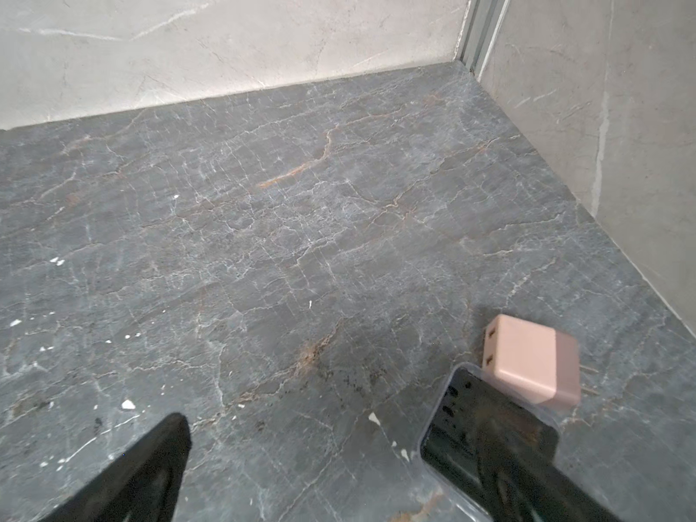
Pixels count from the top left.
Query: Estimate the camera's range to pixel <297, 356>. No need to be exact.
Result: Pixel <297, 356> appears at a camera distance of 20 centimetres.
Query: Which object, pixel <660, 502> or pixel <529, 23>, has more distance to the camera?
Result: Looking at pixel <660, 502> and pixel <529, 23>, the one further back is pixel <529, 23>.
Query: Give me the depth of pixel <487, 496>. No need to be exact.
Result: The picture puts pixel <487, 496> at a depth of 9 centimetres.
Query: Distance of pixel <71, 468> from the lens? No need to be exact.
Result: From the lens, pixel <71, 468> is about 17 centimetres away.
